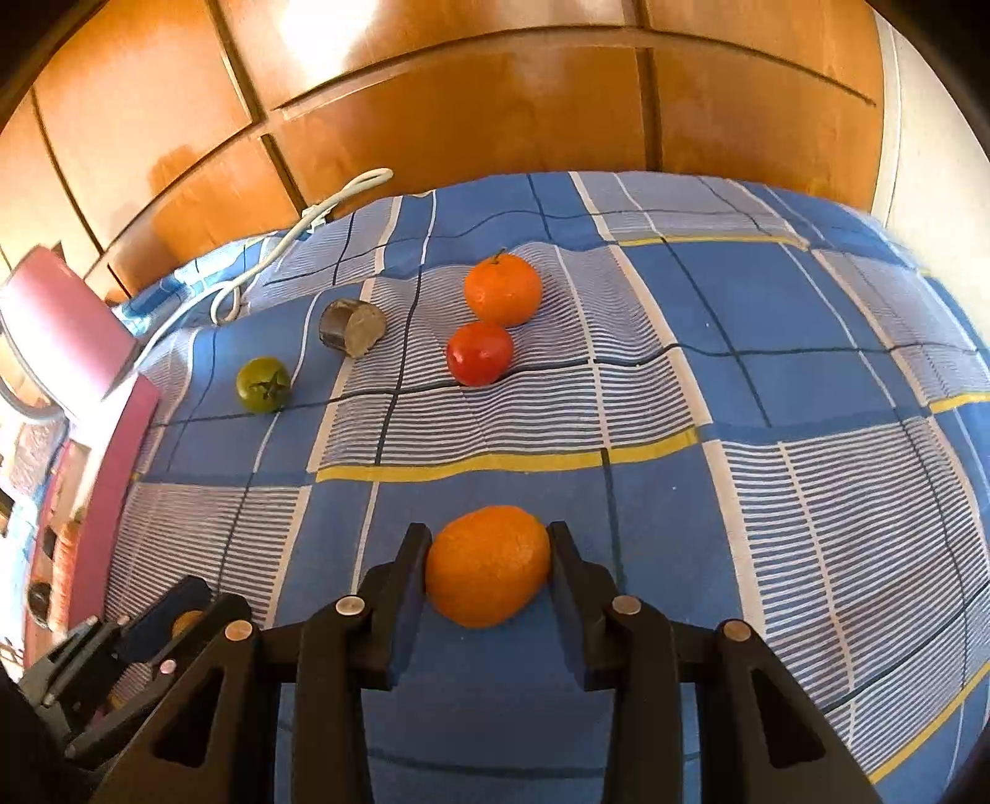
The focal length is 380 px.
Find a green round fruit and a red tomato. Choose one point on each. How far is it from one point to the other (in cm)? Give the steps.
Green round fruit: pixel (263, 378), depth ≈ 18.0 cm
Red tomato: pixel (479, 350), depth ≈ 15.9 cm
Offset in the image plane ≈ 11.8 cm
Depth offset = 18.0 - 15.9 = 2.1 cm
Total distance = √(offset in the image plane² + depth offset²) = √(11.8² + 2.1²) = 12.0 cm
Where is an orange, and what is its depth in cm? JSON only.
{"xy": [489, 560], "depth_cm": 9.6}
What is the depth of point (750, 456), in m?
0.12
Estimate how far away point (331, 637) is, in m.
0.07
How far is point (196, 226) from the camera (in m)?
0.33
